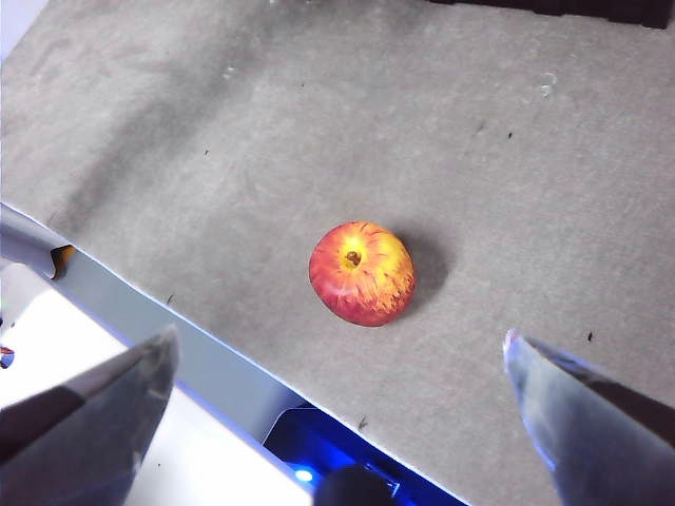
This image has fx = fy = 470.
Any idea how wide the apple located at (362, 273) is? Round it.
8 centimeters
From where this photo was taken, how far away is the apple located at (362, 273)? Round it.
31 centimeters
